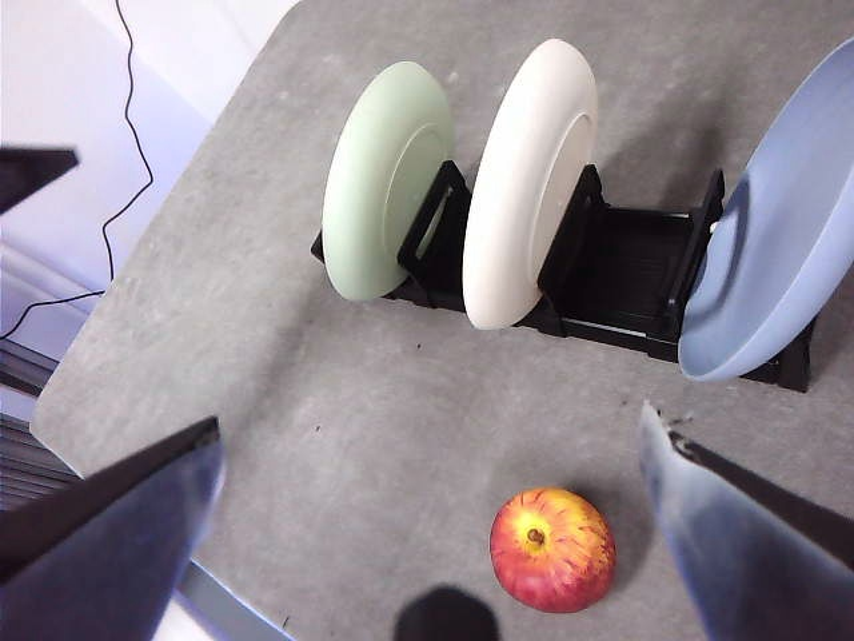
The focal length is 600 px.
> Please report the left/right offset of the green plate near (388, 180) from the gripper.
left 3.5 centimeters
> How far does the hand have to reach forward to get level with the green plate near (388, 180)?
33.7 centimeters
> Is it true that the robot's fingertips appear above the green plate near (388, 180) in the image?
no
